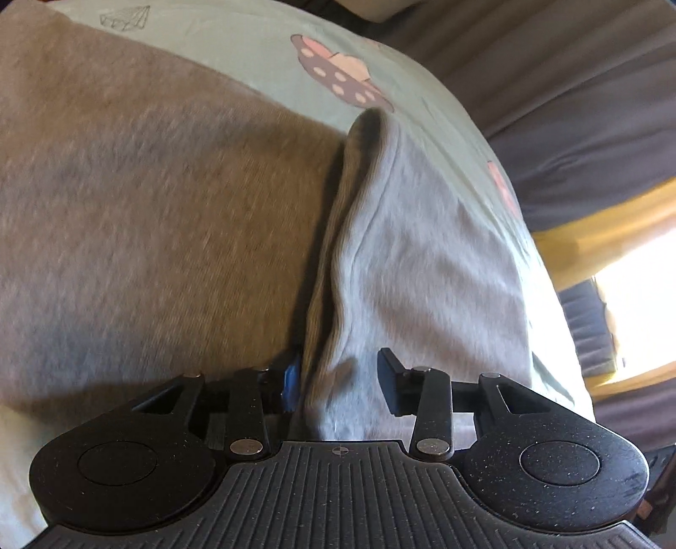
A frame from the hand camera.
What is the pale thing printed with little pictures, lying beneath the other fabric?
a bedsheet
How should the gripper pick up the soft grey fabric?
Pinch a raised fold gently between the fingers and lift slowly, so it doesn't drag the sheet underneath.
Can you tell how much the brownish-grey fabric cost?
No, the photo doesn't show what the fabric cost.
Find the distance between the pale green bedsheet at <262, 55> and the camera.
around 24.8 cm
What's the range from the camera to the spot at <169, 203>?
around 14.0 cm
